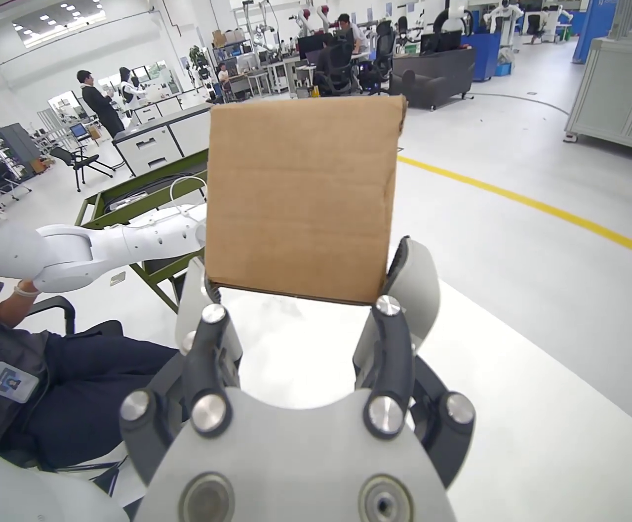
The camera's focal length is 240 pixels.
Looking through the camera, the carton at (301, 197) is about 9 cm away.
In this photo, of pixel (248, 190) and the dark green cart at (147, 197), the one closer to the camera is pixel (248, 190).
The depth of pixel (87, 113) is 437 cm.
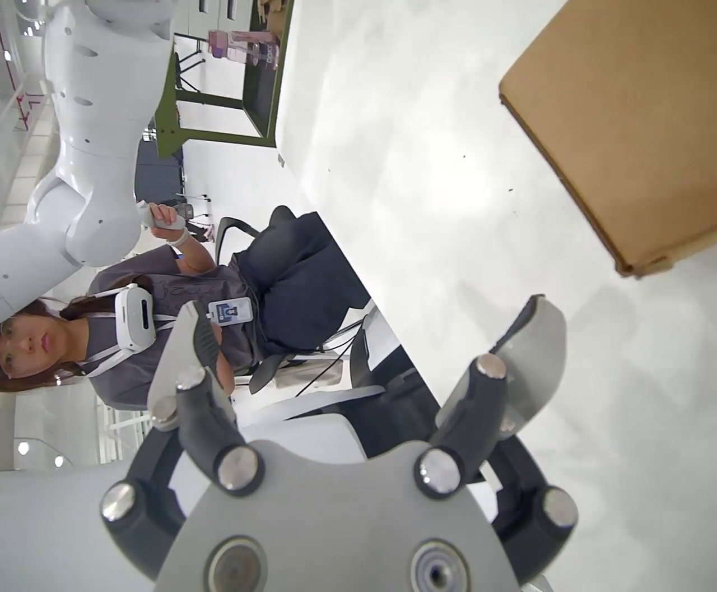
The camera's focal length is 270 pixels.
Looking through the camera, pixel (222, 206) is about 326 cm away.
In this photo, of pixel (172, 279) and pixel (502, 272), the one closer to the camera is pixel (502, 272).
The depth of pixel (91, 253) is 36 cm.
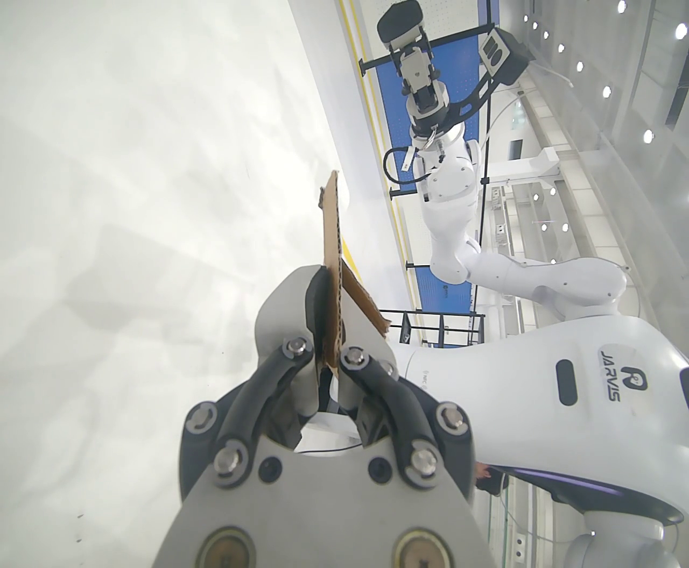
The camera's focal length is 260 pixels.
Looking through the camera, pixel (575, 504) is about 33 cm away.
In this photo, of pixel (440, 367) and pixel (219, 78), the one closer to the camera is pixel (219, 78).
The depth of pixel (472, 76) is 225 cm.
